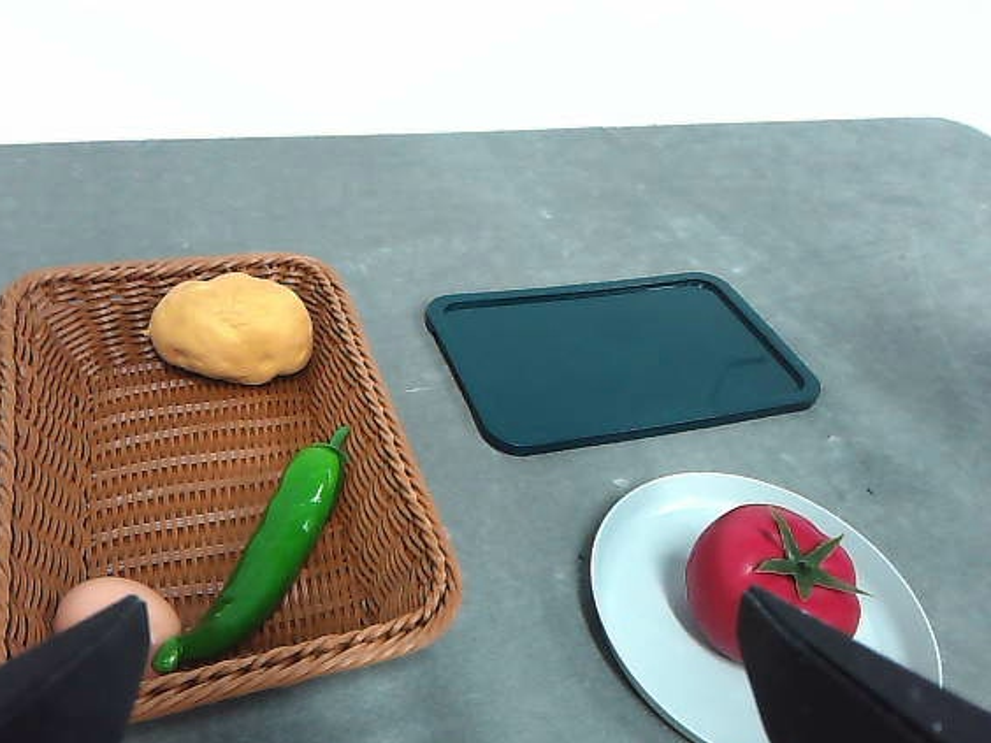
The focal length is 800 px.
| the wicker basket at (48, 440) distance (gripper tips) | 0.362 m |
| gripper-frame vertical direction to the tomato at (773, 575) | down |
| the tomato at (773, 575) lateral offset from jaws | 0.157 m to the right |
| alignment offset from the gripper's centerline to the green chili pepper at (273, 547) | 0.085 m to the left, 0.121 m down |
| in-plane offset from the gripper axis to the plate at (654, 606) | 0.112 m to the right, 0.176 m down |
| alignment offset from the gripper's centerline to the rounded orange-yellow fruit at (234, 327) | 0.124 m to the left, 0.039 m down |
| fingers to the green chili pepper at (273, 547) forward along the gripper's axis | 0.237 m |
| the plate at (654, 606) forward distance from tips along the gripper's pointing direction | 0.268 m |
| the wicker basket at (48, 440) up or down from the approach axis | down |
